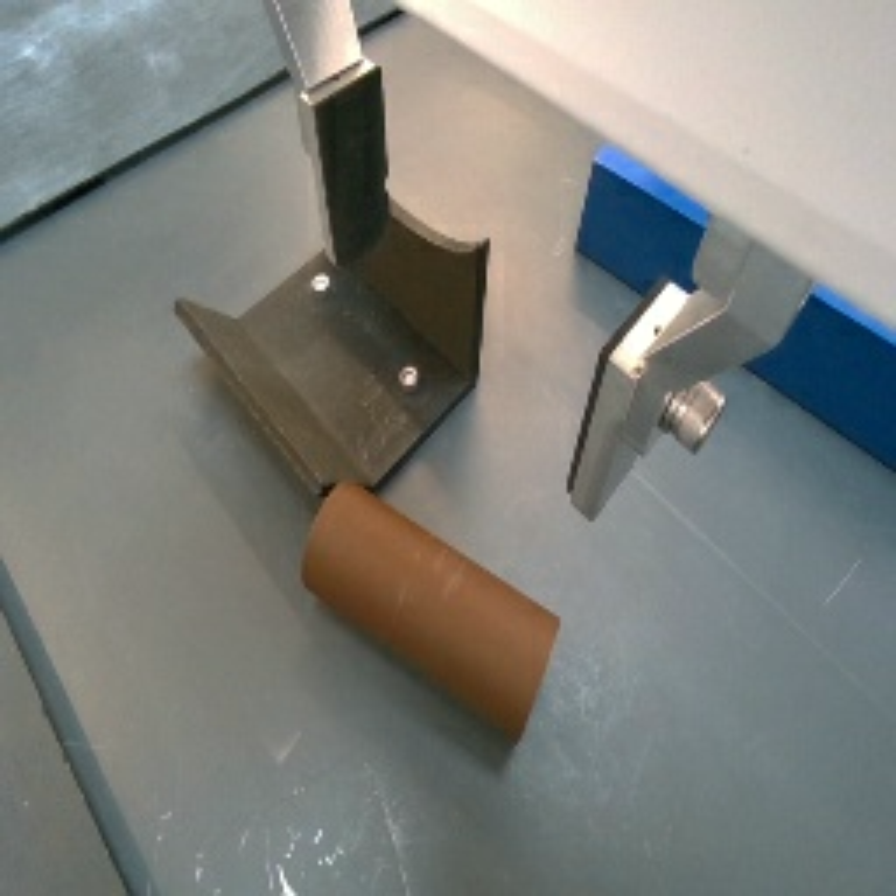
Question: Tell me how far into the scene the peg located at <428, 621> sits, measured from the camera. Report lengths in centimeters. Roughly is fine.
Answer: 21

